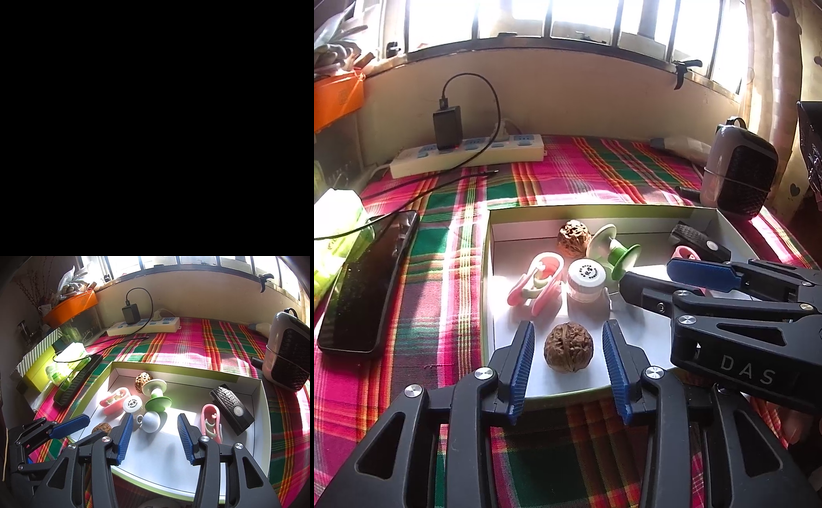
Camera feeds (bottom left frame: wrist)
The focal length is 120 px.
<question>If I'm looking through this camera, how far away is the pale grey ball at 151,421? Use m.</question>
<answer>0.127 m</answer>
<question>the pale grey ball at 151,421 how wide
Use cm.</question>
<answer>2.1 cm</answer>
